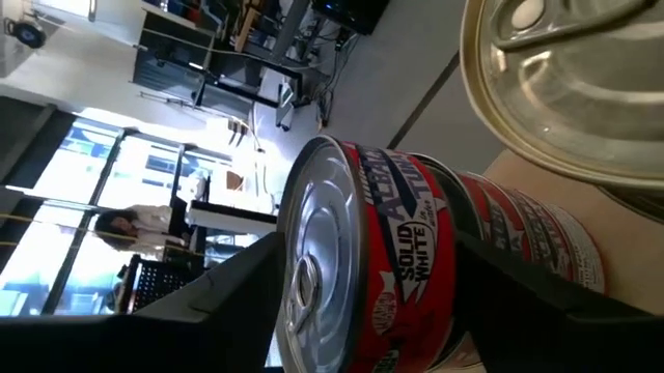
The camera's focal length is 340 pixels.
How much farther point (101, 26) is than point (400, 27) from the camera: 1.23 m.
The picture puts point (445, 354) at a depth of 0.10 m.
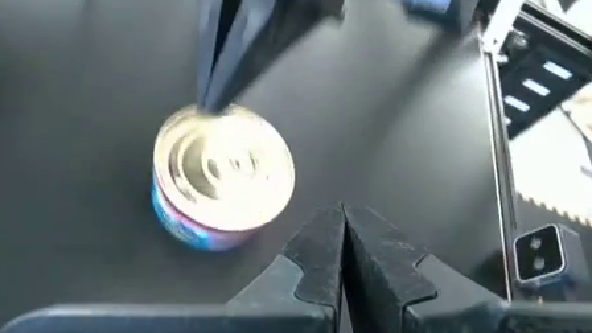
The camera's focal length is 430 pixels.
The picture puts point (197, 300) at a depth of 0.26 m.
